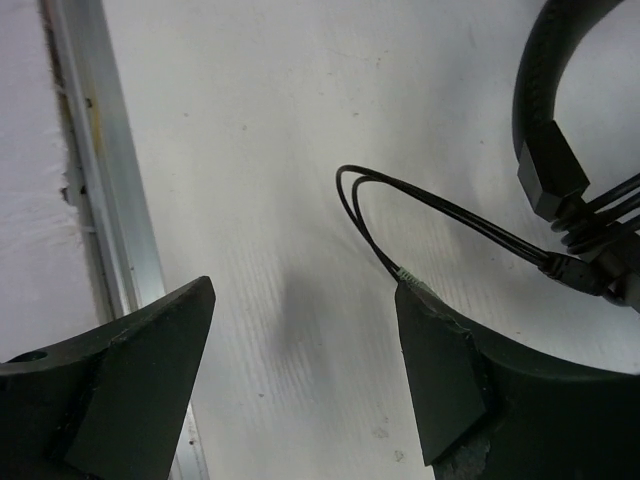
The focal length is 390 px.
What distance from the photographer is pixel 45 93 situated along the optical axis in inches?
9.73

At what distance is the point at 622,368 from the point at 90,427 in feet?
0.785

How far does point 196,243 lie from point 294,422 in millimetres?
116

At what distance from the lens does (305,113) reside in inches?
9.00

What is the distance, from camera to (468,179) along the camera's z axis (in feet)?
0.708

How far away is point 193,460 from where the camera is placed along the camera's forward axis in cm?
22.3

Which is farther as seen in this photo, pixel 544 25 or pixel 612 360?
pixel 612 360

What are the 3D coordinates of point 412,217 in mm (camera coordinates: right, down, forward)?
(51, -16, 218)

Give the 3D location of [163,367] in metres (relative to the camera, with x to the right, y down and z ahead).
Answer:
(-0.041, 0.032, 0.103)

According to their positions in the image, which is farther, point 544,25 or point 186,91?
point 186,91

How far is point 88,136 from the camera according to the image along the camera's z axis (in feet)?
0.817

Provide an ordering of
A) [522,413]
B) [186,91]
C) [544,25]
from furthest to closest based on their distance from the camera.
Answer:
[186,91], [544,25], [522,413]

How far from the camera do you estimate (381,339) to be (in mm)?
214

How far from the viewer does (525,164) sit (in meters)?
0.137

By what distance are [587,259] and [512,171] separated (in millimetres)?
100

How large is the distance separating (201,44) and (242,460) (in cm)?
24.7

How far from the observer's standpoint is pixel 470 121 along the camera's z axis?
218 millimetres

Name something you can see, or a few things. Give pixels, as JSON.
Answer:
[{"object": "plug", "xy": [409, 281]}]
